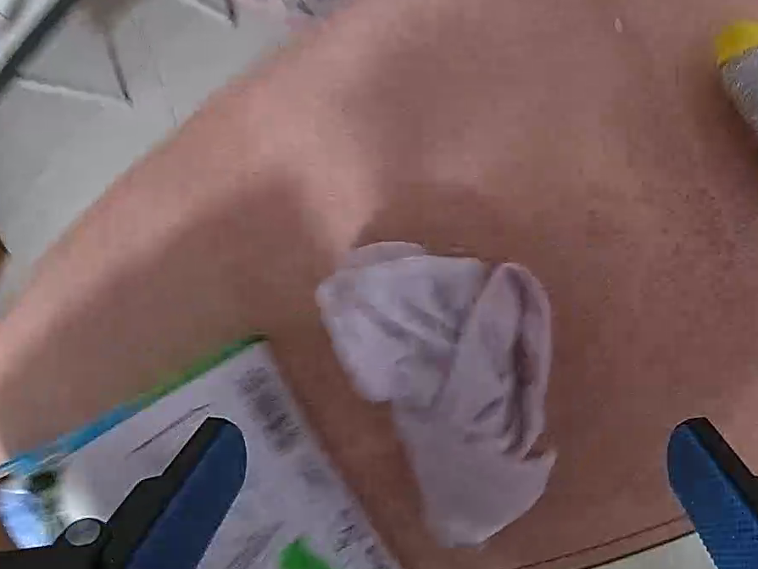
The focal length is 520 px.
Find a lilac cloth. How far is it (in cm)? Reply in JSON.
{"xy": [443, 337], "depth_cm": 14.5}
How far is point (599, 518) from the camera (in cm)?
17.8
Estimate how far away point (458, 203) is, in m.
0.167
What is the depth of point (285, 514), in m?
0.157
